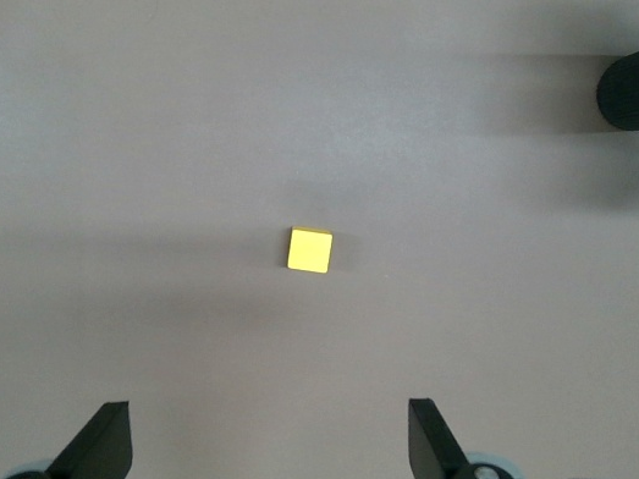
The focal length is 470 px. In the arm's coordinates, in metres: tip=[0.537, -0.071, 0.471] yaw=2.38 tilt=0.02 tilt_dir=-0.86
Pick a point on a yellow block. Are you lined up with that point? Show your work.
Yellow block: pixel (310, 243)
Going straight down, the gripper lands at: (297, 245)
Gap right in the picture ≈ 0.017 m
Gap up in the picture ≈ 0.002 m
Picture right, in the arm's axes = (cos(yaw), sin(yaw)) = (cos(2.38), sin(2.38)) = (-0.724, 0.690)
Picture up, in the arm's axes = (-sin(yaw), cos(yaw)) = (-0.690, -0.724)
Move = gap right * picture right + gap up * picture up = 0.017 * (-0.724, 0.690) + 0.002 * (-0.690, -0.724) = (-0.014, 0.010) m
Target = tip + move = (0.537, -0.071) + (-0.014, 0.010) = (0.523, -0.061) m
Distance to move = sqrt((-0.014)^2 + 0.010^2) = 0.017 m
Lined up (within 0.02 m)? 0.017 < 0.02, so yes
